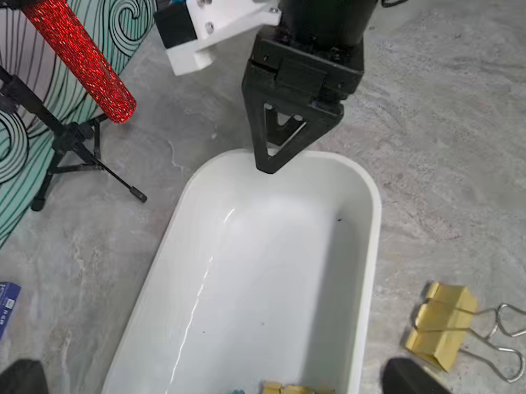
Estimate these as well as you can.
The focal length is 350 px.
The Euclidean distance from the gripper fingertips to the yellow binder clip located at (x=446, y=313) is 211 mm.
